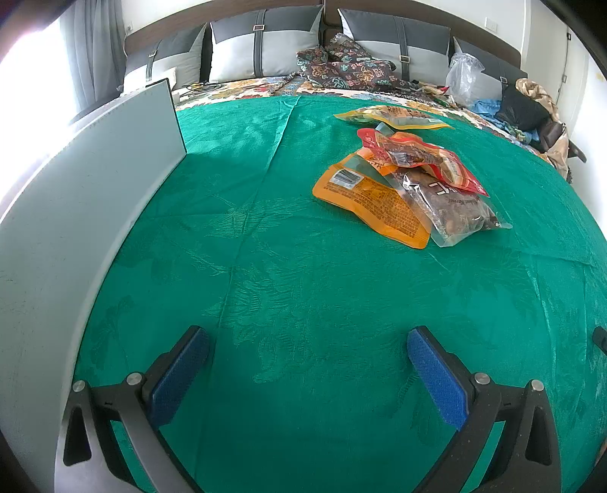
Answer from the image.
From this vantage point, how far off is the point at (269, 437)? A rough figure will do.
84mm
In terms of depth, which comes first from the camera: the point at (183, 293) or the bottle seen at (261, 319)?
can't see any bottle
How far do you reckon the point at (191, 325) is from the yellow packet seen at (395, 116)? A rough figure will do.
291mm
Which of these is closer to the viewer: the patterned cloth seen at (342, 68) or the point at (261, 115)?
the point at (261, 115)
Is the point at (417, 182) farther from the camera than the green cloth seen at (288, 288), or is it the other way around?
the point at (417, 182)
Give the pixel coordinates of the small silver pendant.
no small silver pendant in this image
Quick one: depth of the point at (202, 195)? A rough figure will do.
183mm
